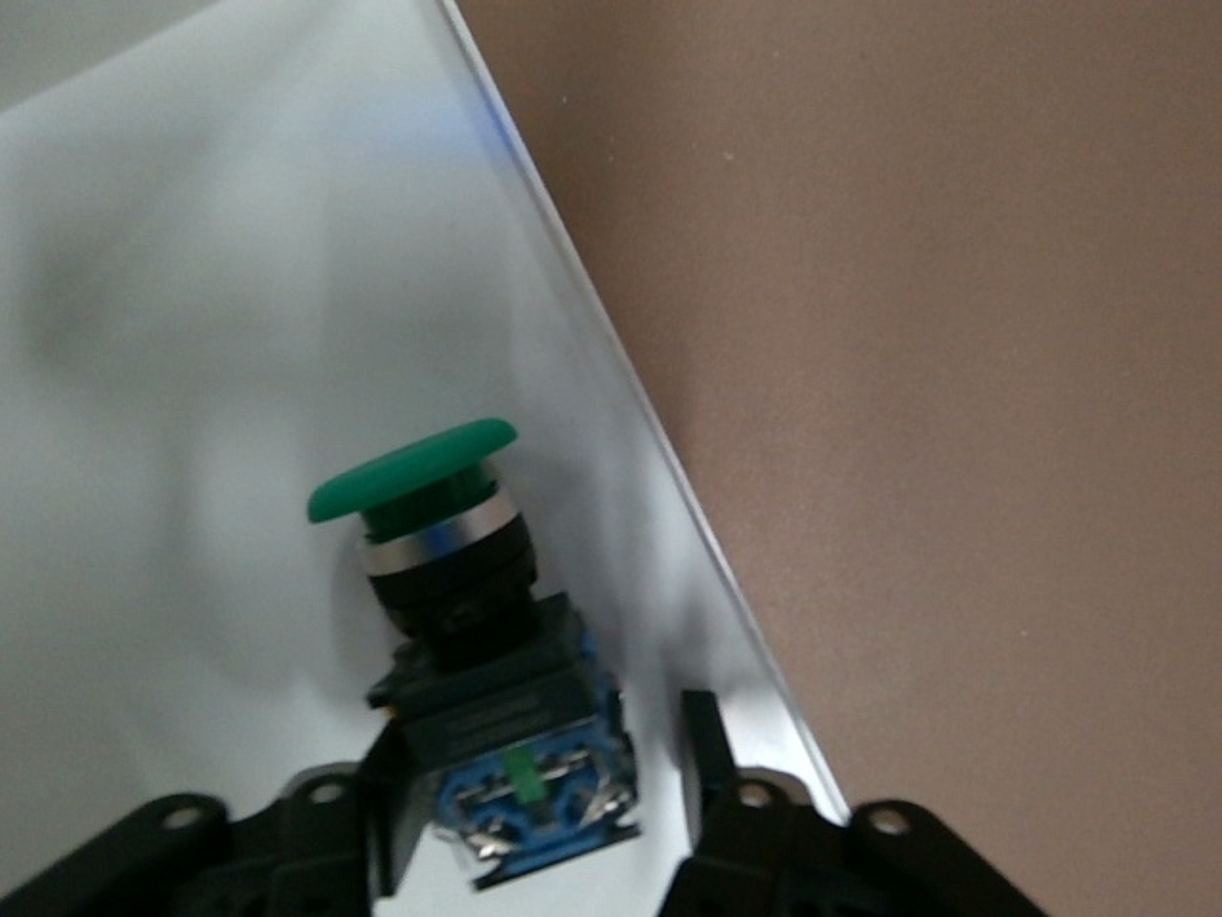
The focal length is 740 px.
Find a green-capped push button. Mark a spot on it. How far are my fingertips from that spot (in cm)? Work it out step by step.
Where the fingertips would meet: at (566, 730), depth ~ 16.4 cm
Green-capped push button: at (426, 482), depth ~ 13.1 cm
Ahead = object depth - fingertip depth = 13.1 - 16.4 = -3.3 cm
Right of the fingertips ~ -2.3 cm
Down from the fingertips ~ -5.6 cm
Total distance = sqrt(ahead**2 + right**2 + down**2) = sqrt((-3.3)**2 + (-2.3)**2 + (-5.6)**2) = 6.9 cm
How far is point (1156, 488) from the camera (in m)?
0.234
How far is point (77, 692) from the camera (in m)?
0.156
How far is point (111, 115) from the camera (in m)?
0.144
